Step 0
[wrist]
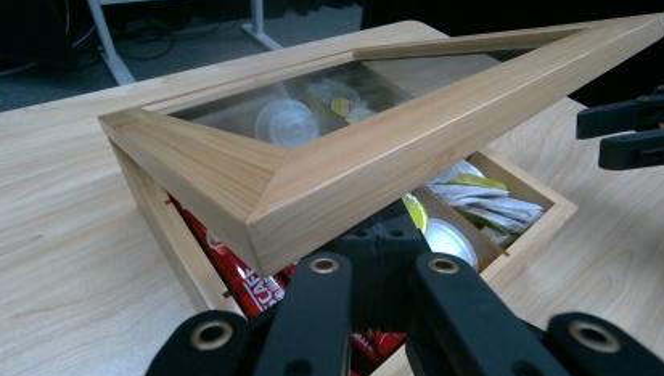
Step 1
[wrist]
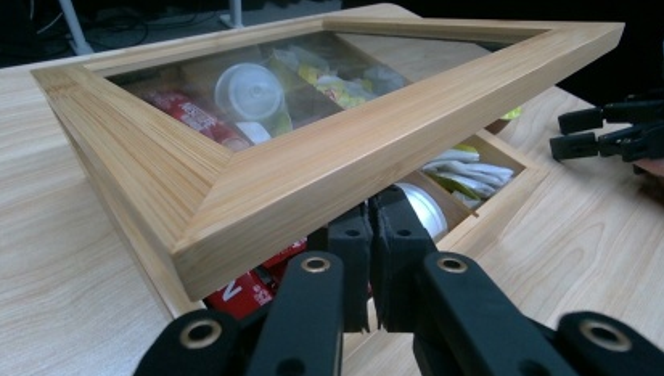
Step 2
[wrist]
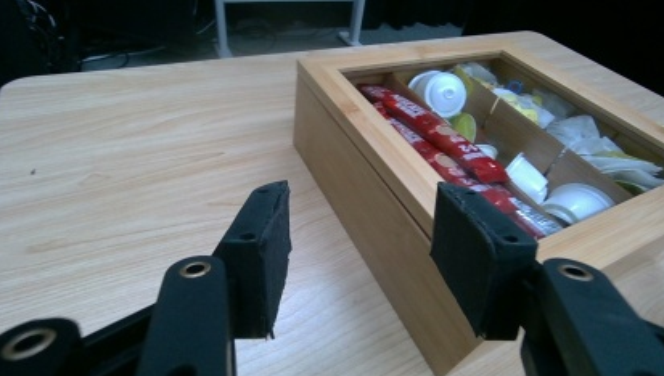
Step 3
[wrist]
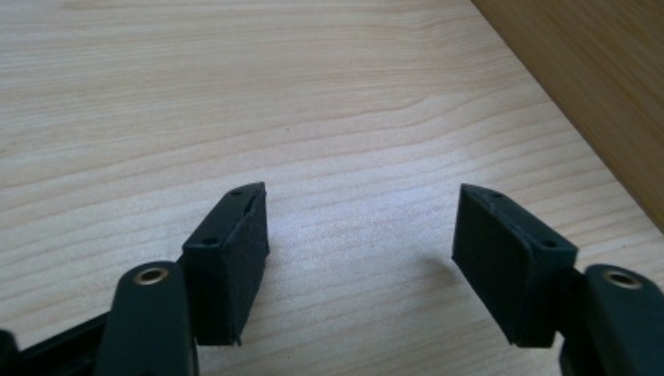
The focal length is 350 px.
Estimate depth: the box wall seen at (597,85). about 134 millimetres
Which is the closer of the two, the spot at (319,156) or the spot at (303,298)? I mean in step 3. the spot at (303,298)
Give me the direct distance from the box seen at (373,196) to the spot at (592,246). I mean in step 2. about 114 millimetres
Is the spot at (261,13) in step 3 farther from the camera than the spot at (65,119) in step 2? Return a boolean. false
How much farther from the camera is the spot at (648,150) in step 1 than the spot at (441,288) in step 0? 240 millimetres
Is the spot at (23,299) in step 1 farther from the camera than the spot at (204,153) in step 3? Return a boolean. true
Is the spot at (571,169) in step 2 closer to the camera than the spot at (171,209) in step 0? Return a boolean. false
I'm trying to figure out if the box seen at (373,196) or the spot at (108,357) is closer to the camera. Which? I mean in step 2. the spot at (108,357)
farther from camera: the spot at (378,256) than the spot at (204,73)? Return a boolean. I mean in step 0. false
